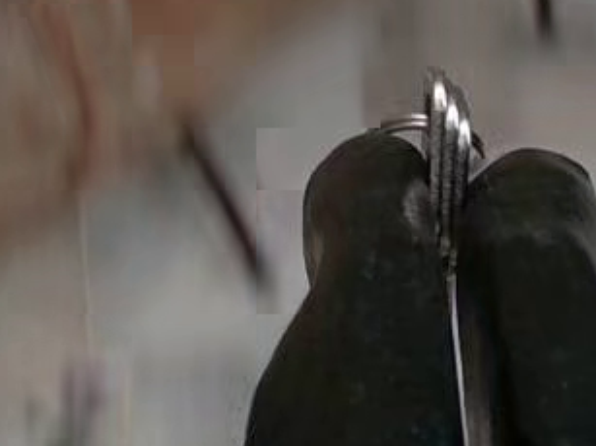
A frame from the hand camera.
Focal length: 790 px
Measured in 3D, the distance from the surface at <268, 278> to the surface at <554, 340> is 785 mm.
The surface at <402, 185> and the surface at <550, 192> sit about 16 mm from each other.
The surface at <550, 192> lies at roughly 81 mm from the camera.
